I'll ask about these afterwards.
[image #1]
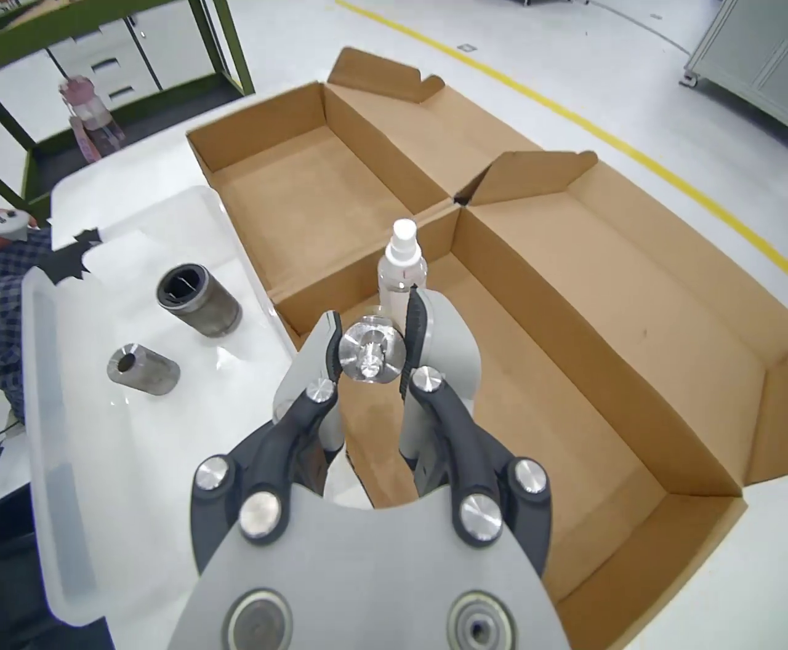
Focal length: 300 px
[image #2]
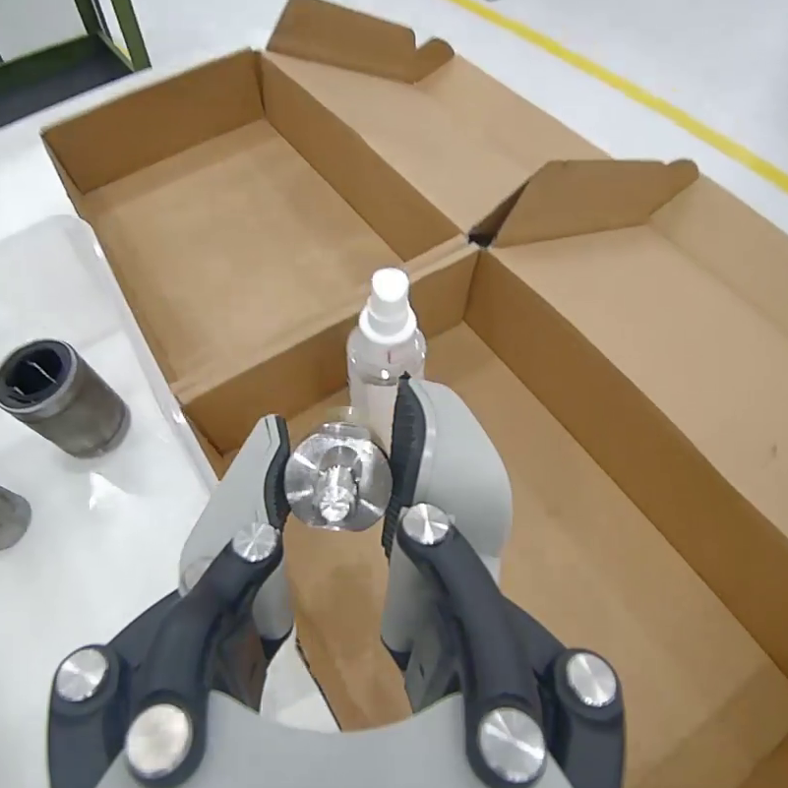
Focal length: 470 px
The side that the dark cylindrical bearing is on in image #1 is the left.
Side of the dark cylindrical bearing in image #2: left.
